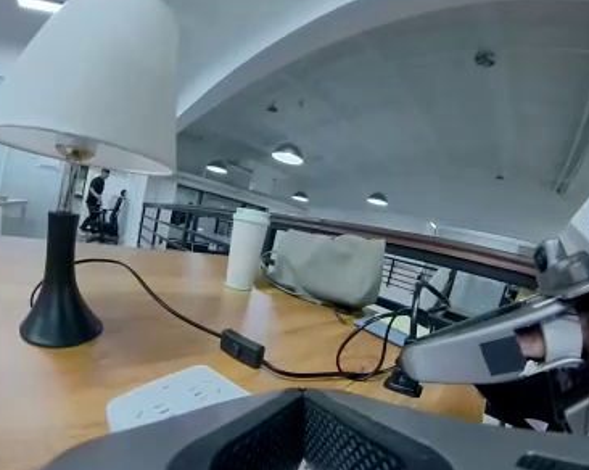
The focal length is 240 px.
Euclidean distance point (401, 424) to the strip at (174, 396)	0.15 m
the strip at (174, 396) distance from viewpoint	0.13 m
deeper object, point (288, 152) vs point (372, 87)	point (288, 152)
